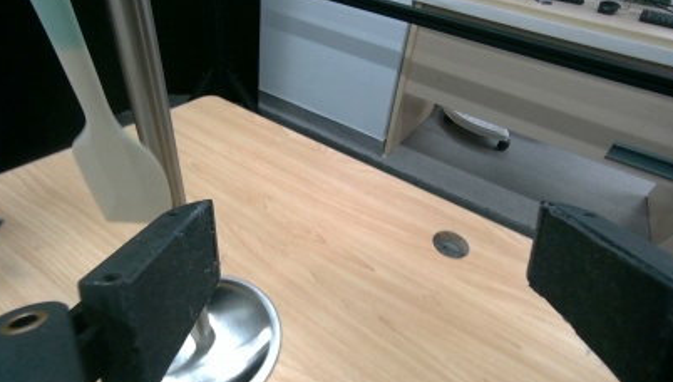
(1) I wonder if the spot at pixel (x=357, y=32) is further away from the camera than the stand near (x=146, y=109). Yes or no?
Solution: Yes
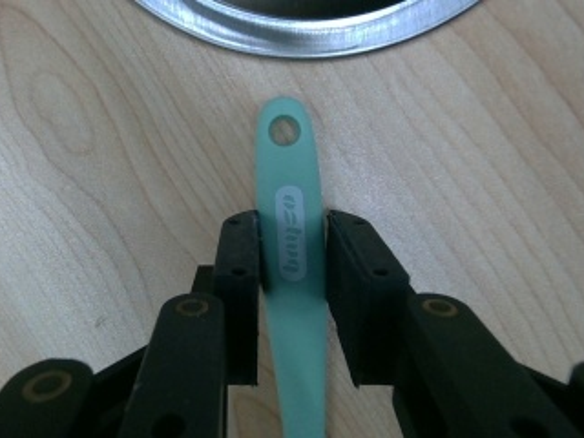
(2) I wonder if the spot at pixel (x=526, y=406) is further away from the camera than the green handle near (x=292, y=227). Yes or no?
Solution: No
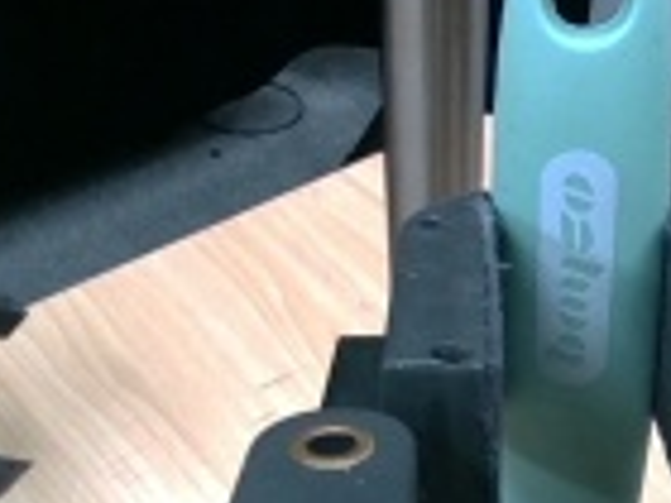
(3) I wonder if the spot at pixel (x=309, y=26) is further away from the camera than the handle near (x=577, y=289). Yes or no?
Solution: Yes
